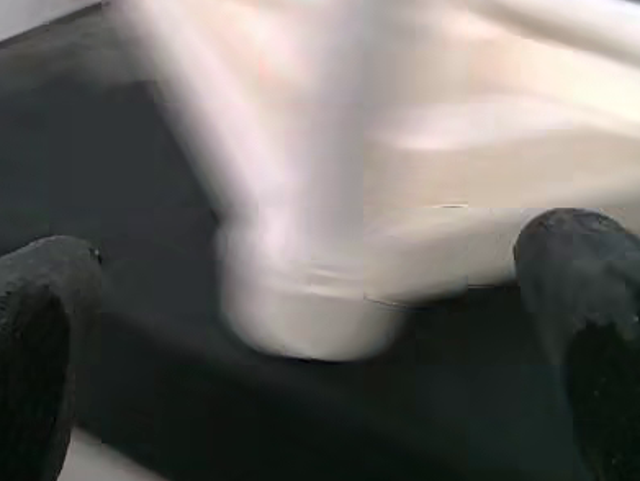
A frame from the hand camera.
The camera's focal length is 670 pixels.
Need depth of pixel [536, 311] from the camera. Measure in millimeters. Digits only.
99
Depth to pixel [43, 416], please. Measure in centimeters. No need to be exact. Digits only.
8
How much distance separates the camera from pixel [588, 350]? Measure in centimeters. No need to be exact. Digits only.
8
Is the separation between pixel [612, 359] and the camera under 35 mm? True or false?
false
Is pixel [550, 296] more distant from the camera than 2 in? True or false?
true
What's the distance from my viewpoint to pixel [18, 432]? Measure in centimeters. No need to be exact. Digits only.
7
